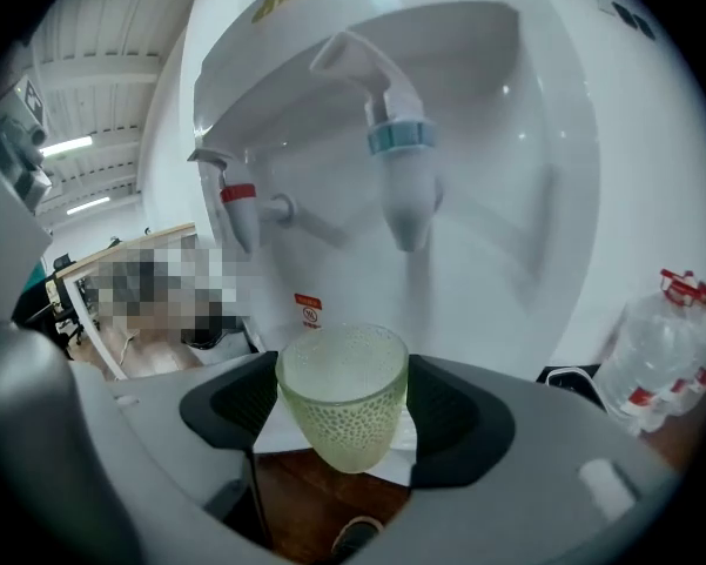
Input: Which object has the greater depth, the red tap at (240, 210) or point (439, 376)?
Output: The red tap at (240, 210), I'd say.
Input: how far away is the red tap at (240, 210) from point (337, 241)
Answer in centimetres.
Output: Just about 7.3 cm.
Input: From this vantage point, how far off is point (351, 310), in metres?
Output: Approximately 0.153 m.
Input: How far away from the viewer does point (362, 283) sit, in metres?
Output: The camera is 0.138 m from point (362, 283).
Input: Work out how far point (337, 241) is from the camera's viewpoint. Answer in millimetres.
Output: Roughly 132 mm.
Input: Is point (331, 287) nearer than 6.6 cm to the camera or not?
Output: No
